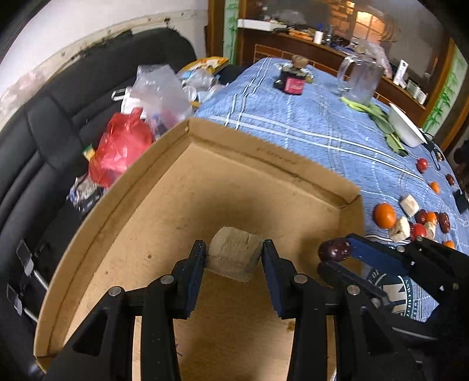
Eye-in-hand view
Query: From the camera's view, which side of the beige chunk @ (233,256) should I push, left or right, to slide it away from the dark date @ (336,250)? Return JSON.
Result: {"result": "right"}
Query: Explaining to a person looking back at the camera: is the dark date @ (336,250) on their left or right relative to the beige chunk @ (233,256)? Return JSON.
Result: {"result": "left"}
